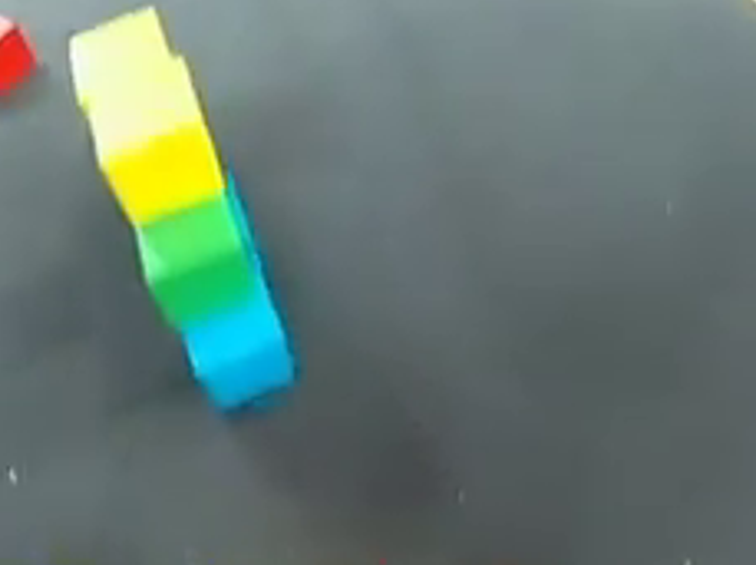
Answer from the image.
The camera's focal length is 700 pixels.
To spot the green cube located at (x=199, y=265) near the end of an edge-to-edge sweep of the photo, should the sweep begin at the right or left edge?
Right.

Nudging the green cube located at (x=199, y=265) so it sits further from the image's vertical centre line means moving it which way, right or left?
Left.

